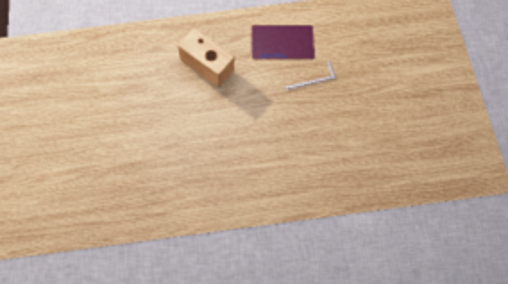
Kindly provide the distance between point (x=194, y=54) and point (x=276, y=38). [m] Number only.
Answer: 0.128
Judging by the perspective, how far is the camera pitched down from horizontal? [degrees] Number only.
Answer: 70
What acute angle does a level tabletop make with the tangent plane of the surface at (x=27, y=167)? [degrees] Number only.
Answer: 0
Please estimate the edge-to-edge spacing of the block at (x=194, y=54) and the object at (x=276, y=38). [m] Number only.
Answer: 0.030
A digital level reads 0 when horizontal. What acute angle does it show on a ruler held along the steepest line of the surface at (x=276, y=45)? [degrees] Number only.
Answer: 0
